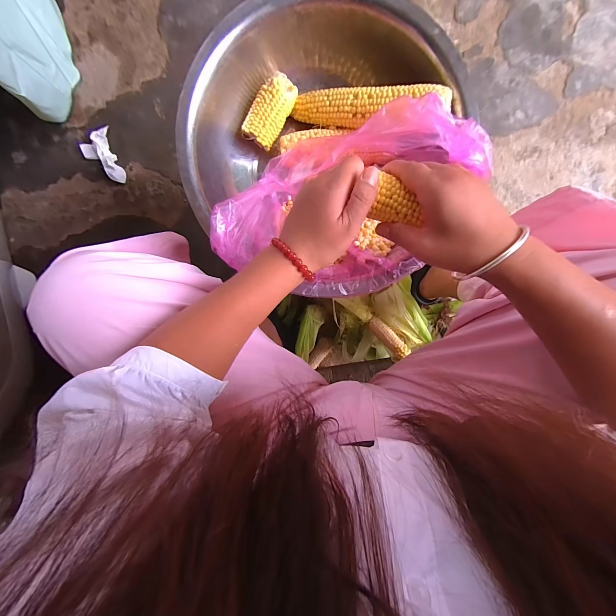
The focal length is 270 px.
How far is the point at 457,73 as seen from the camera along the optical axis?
303mm

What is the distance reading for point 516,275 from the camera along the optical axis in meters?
0.215

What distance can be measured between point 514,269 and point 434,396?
0.206m

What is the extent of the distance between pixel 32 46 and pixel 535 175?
1.065m

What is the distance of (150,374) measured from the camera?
0.221 meters

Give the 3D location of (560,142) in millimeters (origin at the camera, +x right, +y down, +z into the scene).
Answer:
(606, -396, 660)

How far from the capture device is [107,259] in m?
0.267

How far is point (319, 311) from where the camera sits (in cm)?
61.5

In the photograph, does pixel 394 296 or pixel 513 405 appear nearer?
pixel 513 405

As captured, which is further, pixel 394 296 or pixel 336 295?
pixel 394 296

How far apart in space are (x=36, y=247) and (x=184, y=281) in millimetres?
633

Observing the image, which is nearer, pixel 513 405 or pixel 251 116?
pixel 513 405

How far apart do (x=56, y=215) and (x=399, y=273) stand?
810 mm

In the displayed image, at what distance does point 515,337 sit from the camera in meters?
0.292

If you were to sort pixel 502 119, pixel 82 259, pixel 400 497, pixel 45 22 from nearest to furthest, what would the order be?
pixel 400 497 < pixel 82 259 < pixel 45 22 < pixel 502 119

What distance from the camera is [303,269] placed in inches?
10.38

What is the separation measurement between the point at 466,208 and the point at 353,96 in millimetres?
224

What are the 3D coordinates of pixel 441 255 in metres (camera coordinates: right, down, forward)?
(0.114, -0.045, 0.235)

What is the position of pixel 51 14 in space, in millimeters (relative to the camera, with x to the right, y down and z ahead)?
(-482, -551, 517)

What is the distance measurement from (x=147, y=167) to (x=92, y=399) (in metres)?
0.657

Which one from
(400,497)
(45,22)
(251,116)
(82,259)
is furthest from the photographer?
(45,22)

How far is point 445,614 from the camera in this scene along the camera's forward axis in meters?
0.145

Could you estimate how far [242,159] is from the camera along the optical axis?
0.393m
